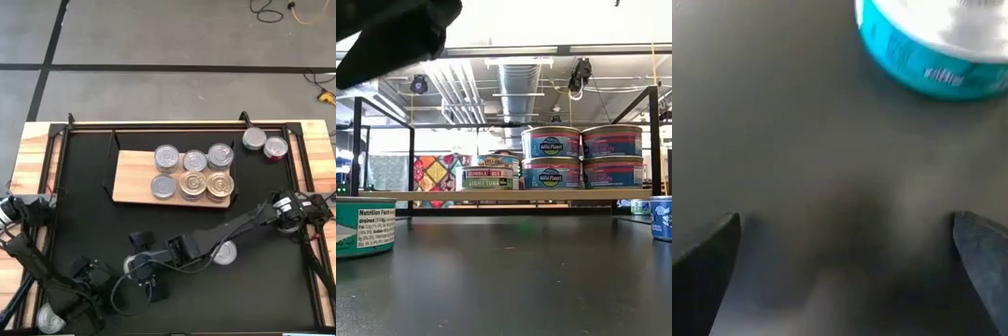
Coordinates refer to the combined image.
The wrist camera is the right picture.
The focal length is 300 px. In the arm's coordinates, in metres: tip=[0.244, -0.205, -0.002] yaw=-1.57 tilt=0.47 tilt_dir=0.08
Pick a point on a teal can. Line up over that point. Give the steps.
Teal can: at (969, 47)
Spot straight below the gripper: (848, 223)
Offset right in the picture ~ 0.033 m
Offset up in the picture ~ 0.050 m
Picture right, in the arm's axes = (cos(yaw), sin(yaw)) = (cos(-1.57), sin(-1.57)) = (0.001, -1.000)
Picture up, in the arm's axes = (-sin(yaw), cos(yaw)) = (1.000, 0.001)
Move = offset right * picture right + offset up * picture up = 0.033 * (0.001, -1.000) + 0.050 * (1.000, 0.001) = (0.050, -0.033) m
New position = tip + move = (0.244, -0.205) + (0.050, -0.033) = (0.294, -0.238) m
Distance to move = sqrt(0.050**2 + (-0.033)**2) = 0.060 m
Lined up to begin with (within 0.02 m)? 0.060 >= 0.02, so no
